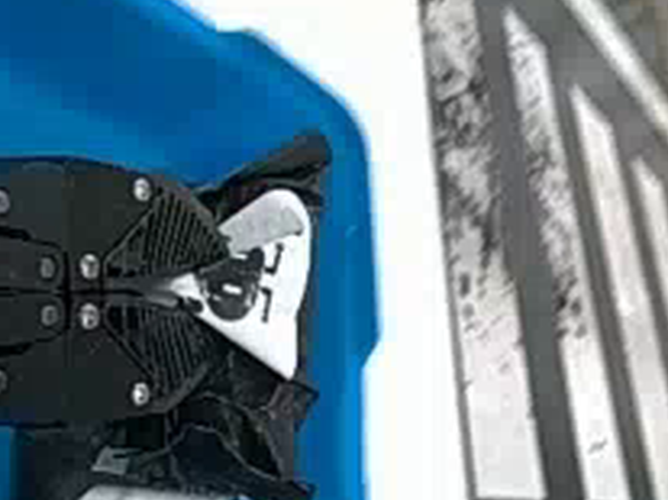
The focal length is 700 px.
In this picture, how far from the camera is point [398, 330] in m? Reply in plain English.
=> Around 0.44 metres.
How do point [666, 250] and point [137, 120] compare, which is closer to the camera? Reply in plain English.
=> It's point [137, 120].
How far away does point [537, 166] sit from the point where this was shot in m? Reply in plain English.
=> It's roughly 2.80 metres from the lens.
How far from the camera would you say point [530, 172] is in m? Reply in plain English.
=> Point [530, 172] sits about 2.75 metres away.
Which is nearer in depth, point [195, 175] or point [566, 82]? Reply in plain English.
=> Point [195, 175] is closest.
